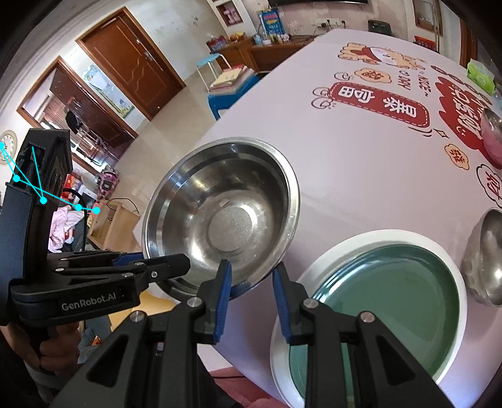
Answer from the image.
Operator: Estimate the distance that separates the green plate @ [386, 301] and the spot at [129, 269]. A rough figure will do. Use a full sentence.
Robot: As the crow flies, the green plate @ [386, 301] to the spot at [129, 269] is 20 centimetres.
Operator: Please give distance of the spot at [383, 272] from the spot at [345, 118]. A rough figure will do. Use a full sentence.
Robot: The vector from the spot at [383, 272] to the spot at [345, 118] has a length of 25 centimetres.
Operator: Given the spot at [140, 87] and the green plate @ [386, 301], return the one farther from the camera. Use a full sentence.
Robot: Given the spot at [140, 87] and the green plate @ [386, 301], the farther one from the lens is the spot at [140, 87].
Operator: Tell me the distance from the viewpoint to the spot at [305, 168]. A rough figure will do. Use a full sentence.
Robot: The depth of the spot at [305, 168] is 25 centimetres.
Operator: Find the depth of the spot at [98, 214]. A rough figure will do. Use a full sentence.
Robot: Measured from the camera, the spot at [98, 214] is 127 centimetres away.
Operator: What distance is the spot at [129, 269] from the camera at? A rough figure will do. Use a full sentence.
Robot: The spot at [129, 269] appears at a camera distance of 10 centimetres.
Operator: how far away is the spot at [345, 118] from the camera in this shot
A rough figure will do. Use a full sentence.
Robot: The distance from the camera to the spot at [345, 118] comes out to 26 centimetres.
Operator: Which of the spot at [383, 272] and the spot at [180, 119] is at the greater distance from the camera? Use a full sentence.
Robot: For the spot at [383, 272] versus the spot at [180, 119], the deeper object is the spot at [180, 119].
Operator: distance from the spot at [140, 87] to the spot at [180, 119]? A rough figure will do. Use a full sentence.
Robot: The spot at [140, 87] and the spot at [180, 119] are 126 centimetres apart.
